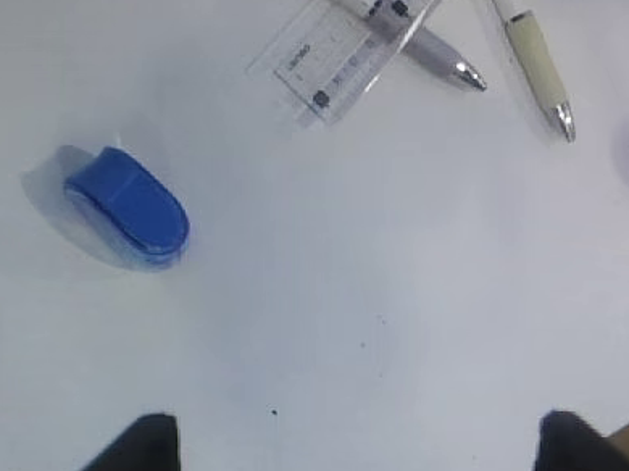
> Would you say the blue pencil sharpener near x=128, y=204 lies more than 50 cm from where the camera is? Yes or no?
no
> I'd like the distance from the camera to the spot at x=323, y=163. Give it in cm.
29.0
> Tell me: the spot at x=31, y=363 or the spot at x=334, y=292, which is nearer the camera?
spot at x=31, y=363
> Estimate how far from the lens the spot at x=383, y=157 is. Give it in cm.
29.9
